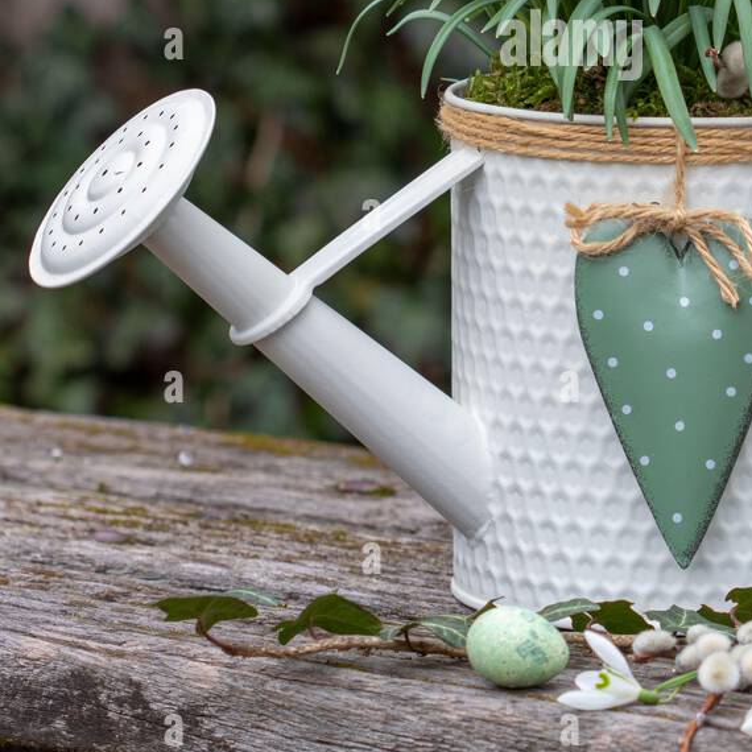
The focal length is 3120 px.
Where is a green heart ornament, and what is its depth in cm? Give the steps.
Location: (680, 368)
Edges: (668, 235), (694, 554)
Span in pixels = √((694 − 668)² + (554 − 235)²) = 320 px
Physical span ≈ 9.5 cm
Depth = focal length × physical span / span in pixels = 3120 × 9.5 / 320 = 92.6 cm
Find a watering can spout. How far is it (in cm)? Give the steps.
Location: (268, 298)
Edges: (93, 155), (488, 474)
Span in pixels = √((488 − 93)² + (474 − 155)²) = 508 px
Physical span ≈ 15.5 cm
Depth = focal length × physical span / span in pixels = 3120 × 15.5 / 508 = 95.2 cm
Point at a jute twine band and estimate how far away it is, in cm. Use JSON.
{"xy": [668, 143], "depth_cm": 92.9}
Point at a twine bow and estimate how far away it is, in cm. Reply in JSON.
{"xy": [673, 224], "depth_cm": 92.9}
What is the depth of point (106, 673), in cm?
93.3
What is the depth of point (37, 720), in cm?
94.5
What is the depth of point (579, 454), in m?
0.95
